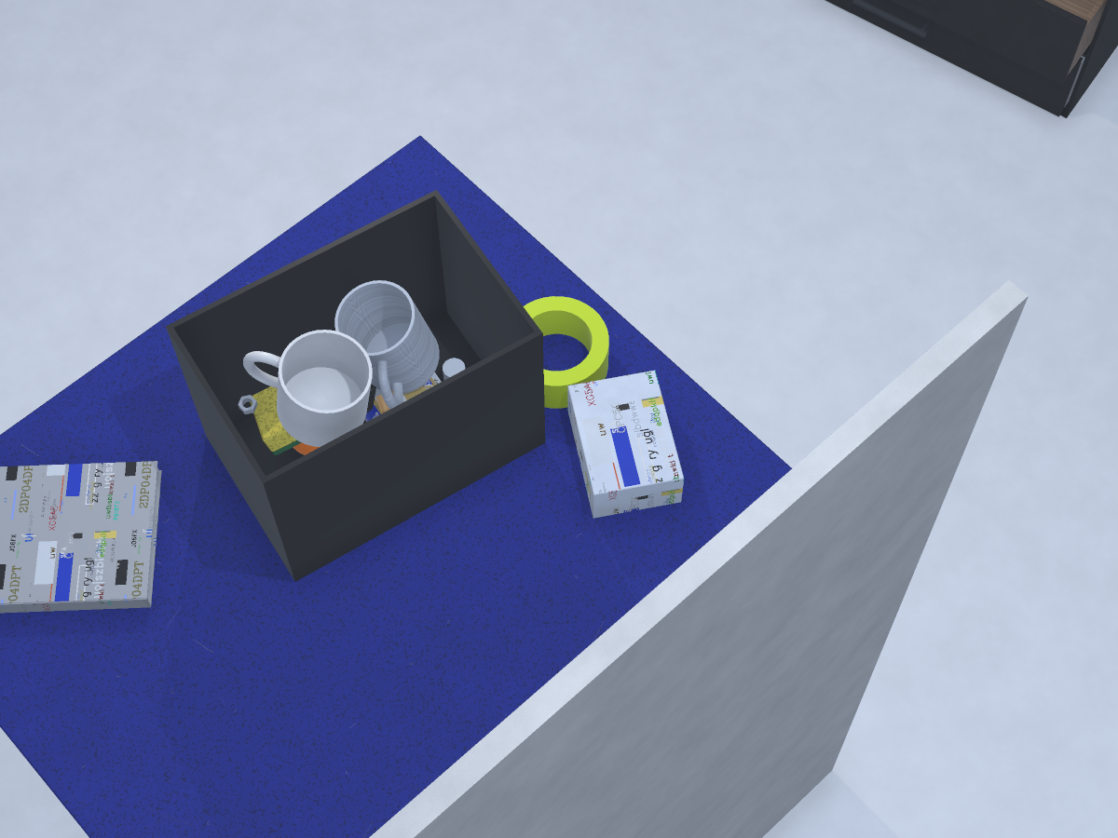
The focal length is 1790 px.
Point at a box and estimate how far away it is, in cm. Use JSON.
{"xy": [624, 444], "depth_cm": 182.8}
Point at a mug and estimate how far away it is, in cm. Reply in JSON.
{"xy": [318, 385], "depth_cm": 173.6}
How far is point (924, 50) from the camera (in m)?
3.005
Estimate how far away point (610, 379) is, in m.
1.865
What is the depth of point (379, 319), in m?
1.820
